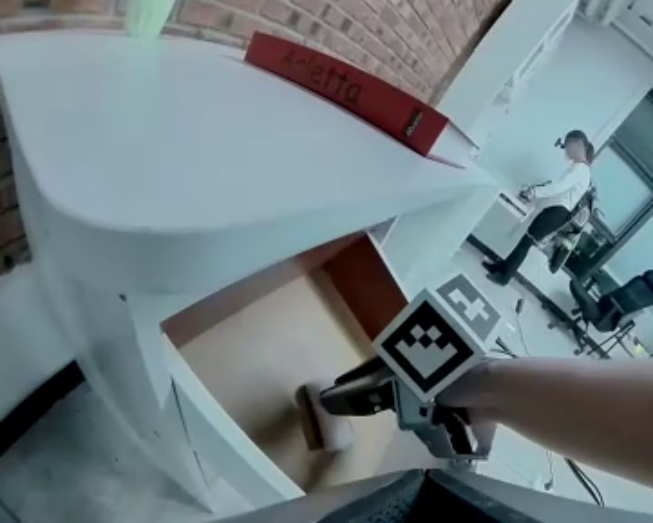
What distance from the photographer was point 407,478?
75 mm

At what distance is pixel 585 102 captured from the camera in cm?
180.8

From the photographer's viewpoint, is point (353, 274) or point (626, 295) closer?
point (353, 274)

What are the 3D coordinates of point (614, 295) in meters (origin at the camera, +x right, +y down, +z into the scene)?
(2.870, 0.157, 1.798)

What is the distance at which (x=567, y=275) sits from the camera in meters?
2.240

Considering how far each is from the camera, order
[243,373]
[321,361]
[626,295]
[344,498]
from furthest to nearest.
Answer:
[626,295], [321,361], [243,373], [344,498]

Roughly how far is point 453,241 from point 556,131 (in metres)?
1.696

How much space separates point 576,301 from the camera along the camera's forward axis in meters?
1.983

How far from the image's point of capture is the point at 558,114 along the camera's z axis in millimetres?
1993

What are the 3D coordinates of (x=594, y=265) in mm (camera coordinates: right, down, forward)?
(3022, -166, 2236)

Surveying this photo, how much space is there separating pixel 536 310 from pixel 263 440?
2.922m

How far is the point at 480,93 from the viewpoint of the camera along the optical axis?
1391 mm

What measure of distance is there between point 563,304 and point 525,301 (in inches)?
25.28

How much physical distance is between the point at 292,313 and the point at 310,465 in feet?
0.648

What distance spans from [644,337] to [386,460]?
3421 millimetres

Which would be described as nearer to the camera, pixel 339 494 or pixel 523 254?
pixel 339 494

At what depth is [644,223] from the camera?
1804 mm

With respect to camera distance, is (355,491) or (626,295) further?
(626,295)

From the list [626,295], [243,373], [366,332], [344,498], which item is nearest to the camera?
[344,498]

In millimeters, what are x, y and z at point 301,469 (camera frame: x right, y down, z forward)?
(-46, 235, 269)

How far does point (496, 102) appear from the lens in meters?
1.808

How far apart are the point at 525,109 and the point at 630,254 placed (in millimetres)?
2071

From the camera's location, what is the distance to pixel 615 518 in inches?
0.91
